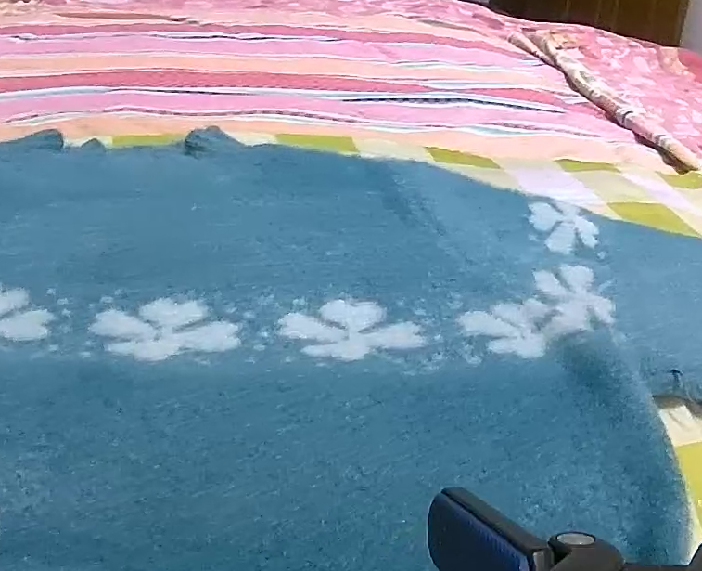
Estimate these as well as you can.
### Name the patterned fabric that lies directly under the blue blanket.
The green and white checked fabric

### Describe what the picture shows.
A blue blanket with white flower shapes is spread over a bed with striped and checked fabrics, and part of a dark gripper shows at the bottom right.

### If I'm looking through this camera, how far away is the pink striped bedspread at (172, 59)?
63.7 centimeters

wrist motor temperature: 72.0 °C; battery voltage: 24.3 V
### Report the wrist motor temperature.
72.0 °C

